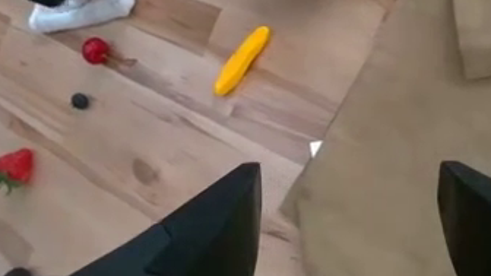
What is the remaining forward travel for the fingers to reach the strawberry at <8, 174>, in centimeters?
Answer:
29.4 cm
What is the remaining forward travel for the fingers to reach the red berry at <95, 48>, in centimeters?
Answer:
32.7 cm
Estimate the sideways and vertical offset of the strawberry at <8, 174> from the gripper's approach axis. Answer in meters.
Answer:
0.296 m to the left; 0.165 m down
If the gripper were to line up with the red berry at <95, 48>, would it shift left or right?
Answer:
Left
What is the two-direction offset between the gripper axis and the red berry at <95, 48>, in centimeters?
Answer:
20.9 cm to the left; 5.2 cm down
